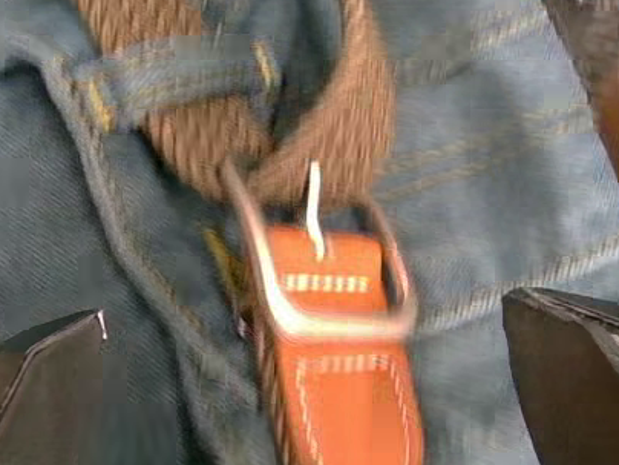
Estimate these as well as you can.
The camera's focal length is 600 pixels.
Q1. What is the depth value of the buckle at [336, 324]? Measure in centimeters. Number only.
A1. 11.2

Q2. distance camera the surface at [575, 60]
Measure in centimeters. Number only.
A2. 12.8

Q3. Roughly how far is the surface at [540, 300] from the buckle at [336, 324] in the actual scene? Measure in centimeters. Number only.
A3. 3.6

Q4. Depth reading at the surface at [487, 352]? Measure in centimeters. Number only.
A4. 13.5

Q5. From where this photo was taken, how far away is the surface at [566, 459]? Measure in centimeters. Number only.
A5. 8.3

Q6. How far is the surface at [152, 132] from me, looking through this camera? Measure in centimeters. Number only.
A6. 12.6

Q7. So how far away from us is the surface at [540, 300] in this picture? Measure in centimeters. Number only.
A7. 9.4

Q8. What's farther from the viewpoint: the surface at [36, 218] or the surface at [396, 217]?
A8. surface at [396, 217]

